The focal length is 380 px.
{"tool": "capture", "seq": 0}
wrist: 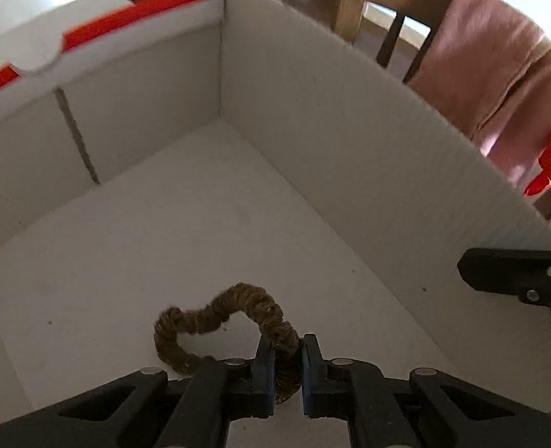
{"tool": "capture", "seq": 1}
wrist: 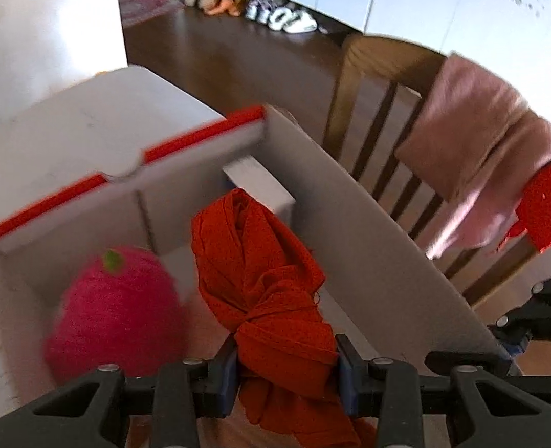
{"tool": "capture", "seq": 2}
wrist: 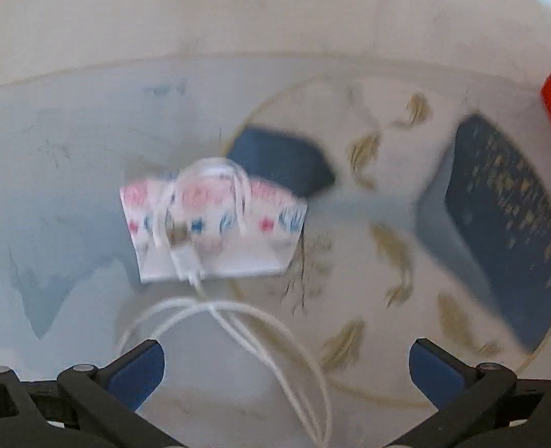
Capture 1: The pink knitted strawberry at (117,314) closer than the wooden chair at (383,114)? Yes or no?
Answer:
yes
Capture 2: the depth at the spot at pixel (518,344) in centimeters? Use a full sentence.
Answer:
The picture puts the spot at pixel (518,344) at a depth of 19.1 cm.
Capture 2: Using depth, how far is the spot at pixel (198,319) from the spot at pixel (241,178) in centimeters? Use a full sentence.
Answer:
The spot at pixel (241,178) lies at a distance from the spot at pixel (198,319) of about 9.0 cm.
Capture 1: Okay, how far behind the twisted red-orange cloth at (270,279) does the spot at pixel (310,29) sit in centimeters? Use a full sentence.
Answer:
The additional distance from the camera to the spot at pixel (310,29), beyond the twisted red-orange cloth at (270,279), is 198.0 cm.
